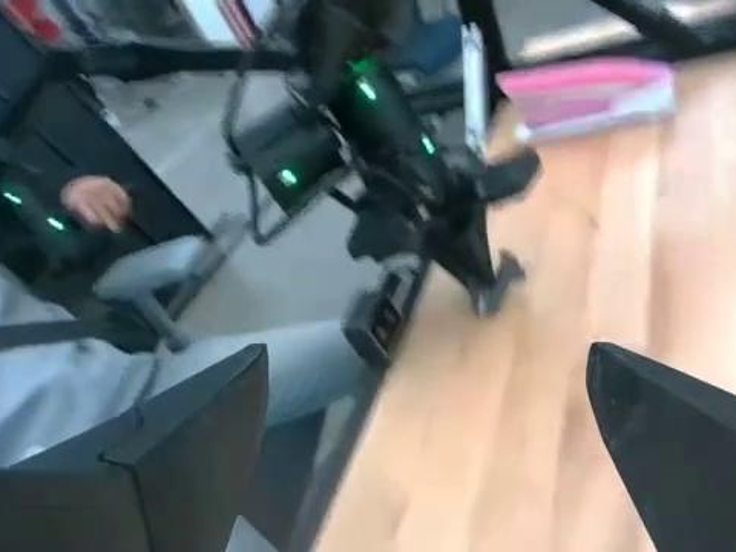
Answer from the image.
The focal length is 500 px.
- Depth estimate for point (537, 364), please. Answer in centimetres. Don't use digits.
- Thirty-seven centimetres
- how far away is point (706, 249) from point (170, 144)
Answer in centimetres. Don't use digits.
- Five hundred one centimetres
- Which of point (706, 249) or point (327, 275) is the shorter distance from the camera?
- Point (706, 249)
- Is point (170, 144) less than 1000 centimetres from the camera? Return a boolean.
- True
- Find the distance between point (200, 289) and the camera. Answer in centimetres. Don't use digits.
- Two hundred fifty-nine centimetres
